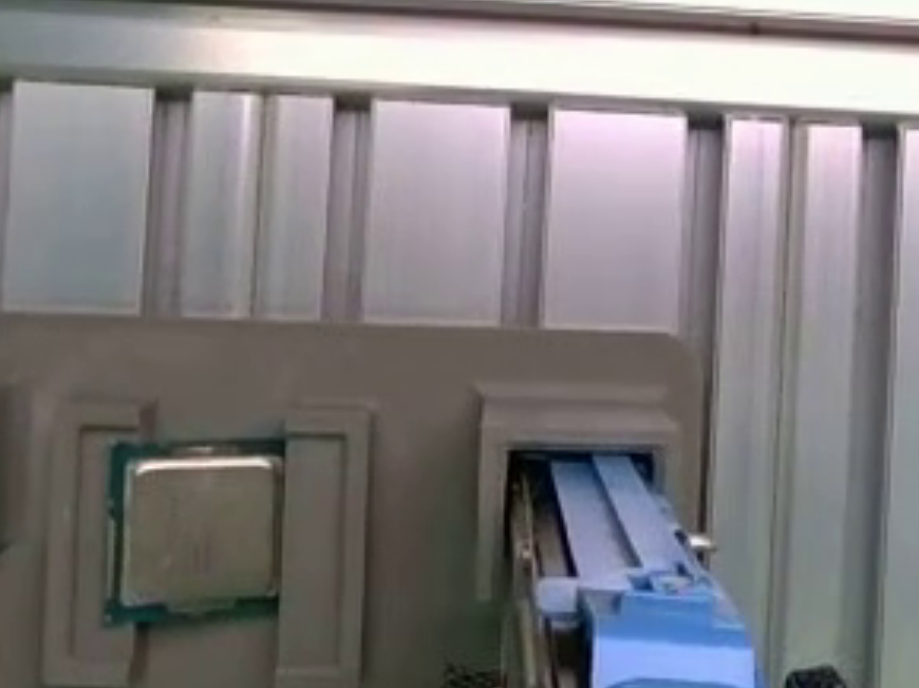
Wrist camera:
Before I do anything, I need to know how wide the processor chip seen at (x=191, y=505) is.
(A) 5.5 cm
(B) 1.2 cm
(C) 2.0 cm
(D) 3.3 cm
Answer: (D) 3.3 cm
